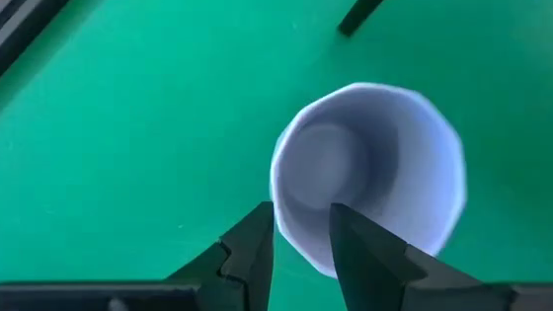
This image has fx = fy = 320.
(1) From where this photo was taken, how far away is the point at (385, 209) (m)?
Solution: Its depth is about 0.189 metres.
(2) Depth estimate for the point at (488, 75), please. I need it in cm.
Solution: Close to 24.1 centimetres.
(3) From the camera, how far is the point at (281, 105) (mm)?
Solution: Close to 230 millimetres.
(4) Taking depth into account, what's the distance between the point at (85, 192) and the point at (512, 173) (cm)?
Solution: Just about 31.8 centimetres.
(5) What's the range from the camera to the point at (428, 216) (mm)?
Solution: 157 millimetres, roughly.
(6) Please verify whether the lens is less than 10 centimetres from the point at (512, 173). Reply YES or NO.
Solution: NO
